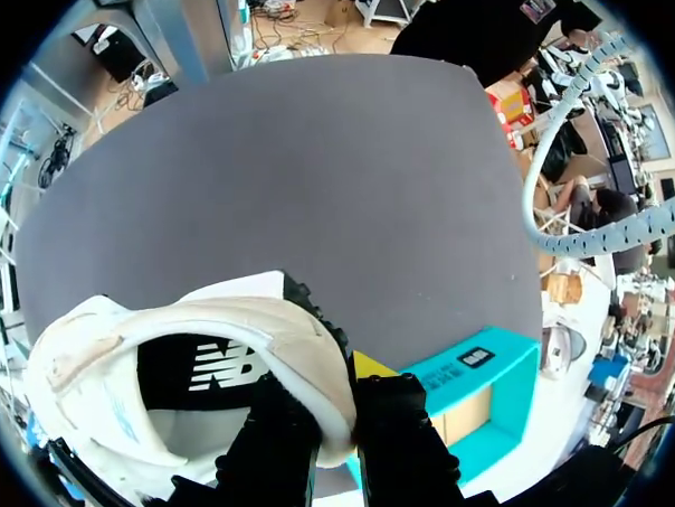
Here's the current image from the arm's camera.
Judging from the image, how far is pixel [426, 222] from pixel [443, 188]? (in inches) 3.1
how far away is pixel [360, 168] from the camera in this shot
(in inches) 14.8
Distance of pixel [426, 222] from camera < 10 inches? no
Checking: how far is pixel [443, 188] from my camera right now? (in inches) 15.8
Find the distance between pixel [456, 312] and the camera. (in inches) 15.7
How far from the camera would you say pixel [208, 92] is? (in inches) 13.1
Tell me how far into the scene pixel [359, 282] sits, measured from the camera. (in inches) 14.6
